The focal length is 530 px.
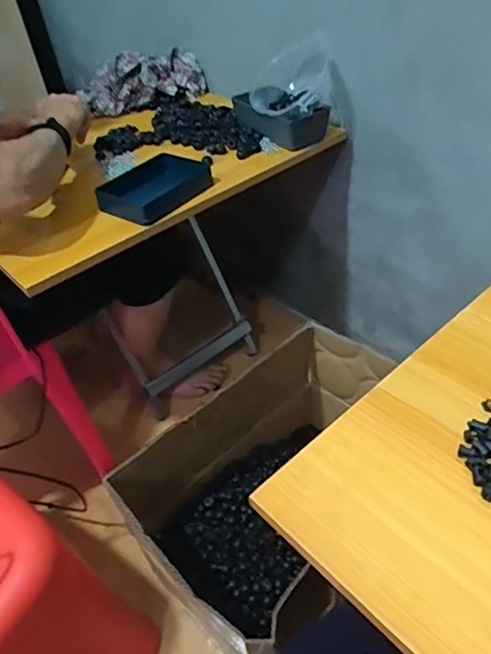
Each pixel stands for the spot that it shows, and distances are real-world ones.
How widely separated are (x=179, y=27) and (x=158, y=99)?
162mm

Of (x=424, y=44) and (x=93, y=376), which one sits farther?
(x=93, y=376)

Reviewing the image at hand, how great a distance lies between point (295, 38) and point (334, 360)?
54.1 centimetres

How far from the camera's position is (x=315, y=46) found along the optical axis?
0.834 m

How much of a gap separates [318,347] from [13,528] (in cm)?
52.0

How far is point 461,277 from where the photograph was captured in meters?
0.853

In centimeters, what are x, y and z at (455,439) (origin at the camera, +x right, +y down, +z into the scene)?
(16.7, 9.0, 41.9)

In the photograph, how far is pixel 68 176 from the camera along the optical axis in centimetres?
86.4

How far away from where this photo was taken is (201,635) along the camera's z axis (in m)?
0.791

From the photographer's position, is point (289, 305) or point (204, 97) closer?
point (204, 97)

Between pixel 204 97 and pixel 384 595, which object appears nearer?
pixel 384 595

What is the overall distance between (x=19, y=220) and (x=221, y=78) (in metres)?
0.656

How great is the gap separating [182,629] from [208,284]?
0.784 metres

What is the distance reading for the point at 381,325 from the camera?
1.073 metres

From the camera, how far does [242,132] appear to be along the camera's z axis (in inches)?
35.62

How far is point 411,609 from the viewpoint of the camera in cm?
34.1

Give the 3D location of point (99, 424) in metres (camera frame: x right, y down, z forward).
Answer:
(-0.316, 0.211, 1.138)

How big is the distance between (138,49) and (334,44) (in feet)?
1.567

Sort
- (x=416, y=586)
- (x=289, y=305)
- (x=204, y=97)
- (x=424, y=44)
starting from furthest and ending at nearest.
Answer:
(x=289, y=305)
(x=204, y=97)
(x=424, y=44)
(x=416, y=586)

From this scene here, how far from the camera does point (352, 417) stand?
1.458ft

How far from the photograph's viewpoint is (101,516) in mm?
1011

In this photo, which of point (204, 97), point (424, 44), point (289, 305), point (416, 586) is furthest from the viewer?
point (289, 305)

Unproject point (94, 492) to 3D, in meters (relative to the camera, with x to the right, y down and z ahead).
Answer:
(-0.292, 0.320, 1.014)
